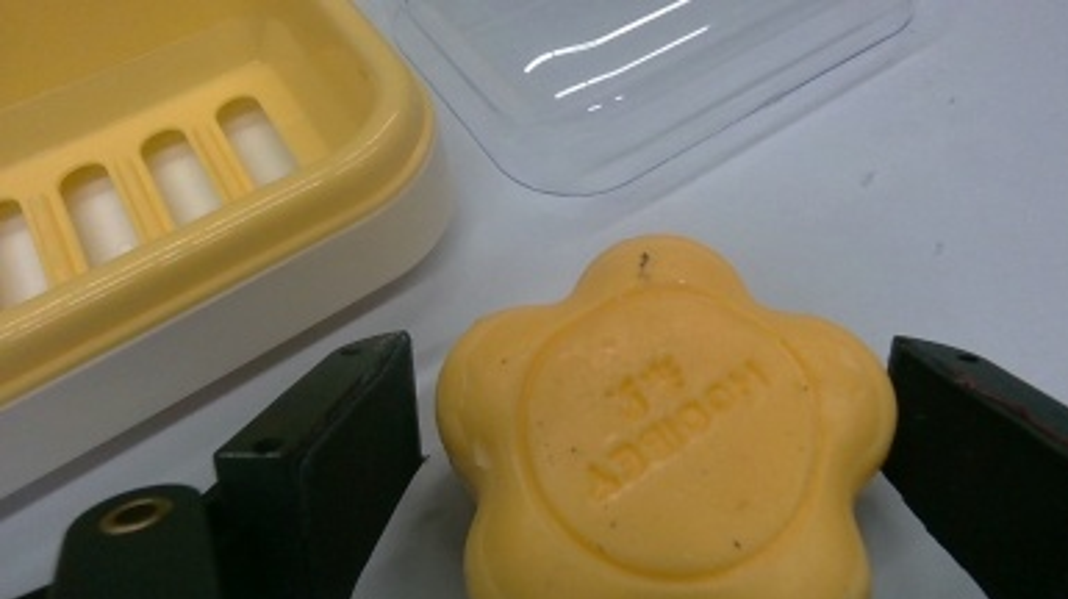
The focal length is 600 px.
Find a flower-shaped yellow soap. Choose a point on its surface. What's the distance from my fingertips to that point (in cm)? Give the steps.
Where the fingertips would meet: at (639, 373), depth ≈ 11.4 cm
Flower-shaped yellow soap: at (667, 414), depth ≈ 7.5 cm
Forward = object depth - fingertip depth = 7.5 - 11.4 = -3.9 cm
Right of the fingertips ≈ 0.0 cm
Down from the fingertips ≈ 0.3 cm
Total distance = sqrt(forward^2 + right^2 + down^2) = sqrt((-3.9)^2 + 0.0^2 + 0.3^2) = 3.9 cm
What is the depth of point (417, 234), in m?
0.110
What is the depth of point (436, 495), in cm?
10.6
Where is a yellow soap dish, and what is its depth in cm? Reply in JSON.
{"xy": [223, 170], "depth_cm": 13.1}
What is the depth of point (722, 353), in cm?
7.9
